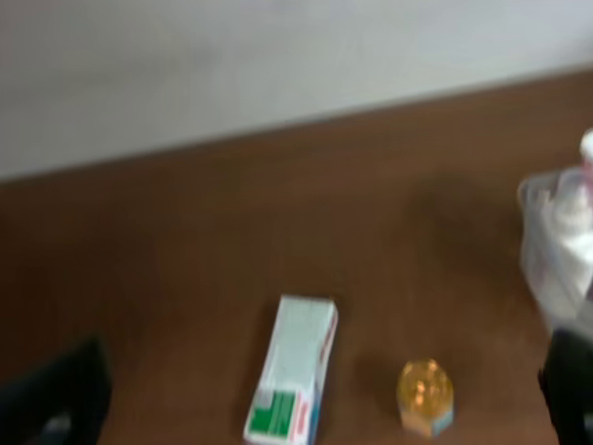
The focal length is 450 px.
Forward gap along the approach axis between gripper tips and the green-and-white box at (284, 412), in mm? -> 172 mm
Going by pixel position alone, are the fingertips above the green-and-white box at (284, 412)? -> Yes
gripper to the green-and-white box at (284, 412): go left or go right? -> Left
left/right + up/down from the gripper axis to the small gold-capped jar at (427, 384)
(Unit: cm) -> Right 7 cm / down 20 cm
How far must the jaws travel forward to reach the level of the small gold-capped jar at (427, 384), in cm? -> 16 cm
